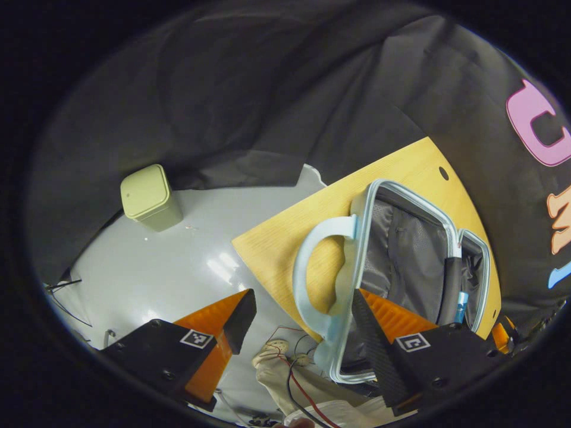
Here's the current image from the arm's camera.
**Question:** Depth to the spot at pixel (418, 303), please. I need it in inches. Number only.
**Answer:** 7.4

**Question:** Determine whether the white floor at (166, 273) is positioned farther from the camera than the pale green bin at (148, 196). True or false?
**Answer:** true

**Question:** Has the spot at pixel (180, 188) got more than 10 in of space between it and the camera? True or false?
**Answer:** true

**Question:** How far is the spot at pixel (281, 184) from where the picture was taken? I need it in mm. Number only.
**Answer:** 1038

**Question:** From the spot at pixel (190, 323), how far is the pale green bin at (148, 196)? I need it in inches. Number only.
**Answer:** 24.9

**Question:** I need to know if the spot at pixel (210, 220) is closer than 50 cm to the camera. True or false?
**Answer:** false

